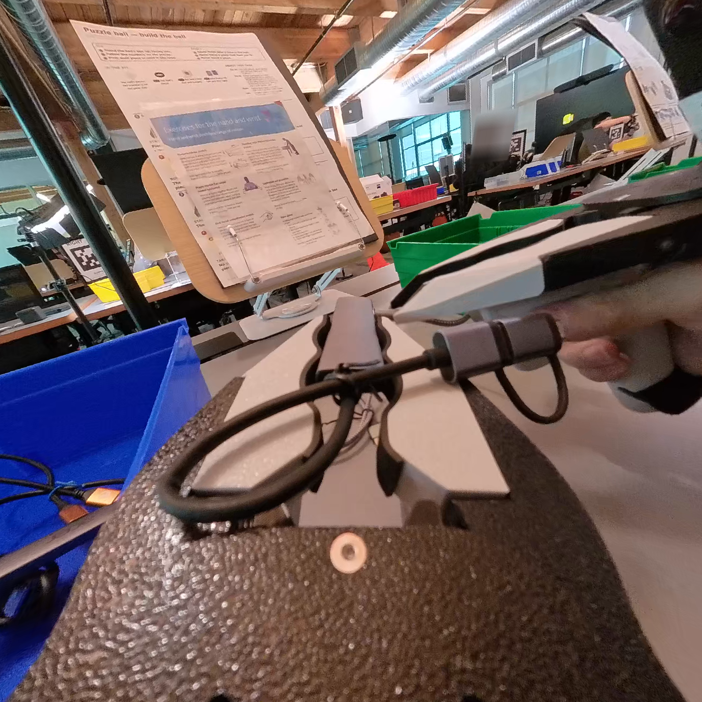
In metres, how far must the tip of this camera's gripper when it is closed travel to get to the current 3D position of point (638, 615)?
0.173

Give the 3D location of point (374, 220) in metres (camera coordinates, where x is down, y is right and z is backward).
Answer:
(-0.242, 0.044, -0.544)

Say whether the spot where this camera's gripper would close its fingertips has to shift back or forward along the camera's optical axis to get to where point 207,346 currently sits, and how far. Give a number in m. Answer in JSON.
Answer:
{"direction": "forward", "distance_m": 0.388}

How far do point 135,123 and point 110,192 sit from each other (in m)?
1.177

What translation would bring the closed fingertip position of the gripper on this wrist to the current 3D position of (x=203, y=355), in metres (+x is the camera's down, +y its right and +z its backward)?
(0.022, -0.252, -0.352)

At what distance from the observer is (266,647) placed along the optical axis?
40mm

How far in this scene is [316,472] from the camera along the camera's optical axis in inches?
2.64

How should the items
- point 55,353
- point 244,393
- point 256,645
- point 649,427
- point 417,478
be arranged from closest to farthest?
point 256,645, point 417,478, point 244,393, point 649,427, point 55,353

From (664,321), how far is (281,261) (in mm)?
417

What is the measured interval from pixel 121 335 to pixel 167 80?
9.114 feet

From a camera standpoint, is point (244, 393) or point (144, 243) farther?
point (144, 243)

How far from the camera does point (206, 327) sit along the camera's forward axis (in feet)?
7.191

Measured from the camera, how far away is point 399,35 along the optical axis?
385.7cm

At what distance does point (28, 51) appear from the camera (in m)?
3.084

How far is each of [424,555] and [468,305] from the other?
0.106 metres

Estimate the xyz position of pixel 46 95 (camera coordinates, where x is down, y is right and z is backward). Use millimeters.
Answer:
(-3315, -3951, -3823)

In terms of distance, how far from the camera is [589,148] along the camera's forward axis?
11.797ft

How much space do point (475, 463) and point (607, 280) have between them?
0.105m

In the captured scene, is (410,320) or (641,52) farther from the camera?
(641,52)

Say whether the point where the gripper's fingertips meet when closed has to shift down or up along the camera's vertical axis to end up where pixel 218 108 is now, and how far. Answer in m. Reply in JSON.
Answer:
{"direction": "up", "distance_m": 0.367}

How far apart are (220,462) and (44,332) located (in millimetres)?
1876

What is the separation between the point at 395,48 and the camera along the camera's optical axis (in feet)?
13.361

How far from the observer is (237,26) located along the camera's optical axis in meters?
4.263

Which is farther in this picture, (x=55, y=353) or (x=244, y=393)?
(x=55, y=353)

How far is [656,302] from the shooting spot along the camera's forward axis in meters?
0.120

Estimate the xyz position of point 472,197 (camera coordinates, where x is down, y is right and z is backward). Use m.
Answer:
(-1.812, 1.431, -3.478)

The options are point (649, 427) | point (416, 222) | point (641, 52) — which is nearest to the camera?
point (649, 427)
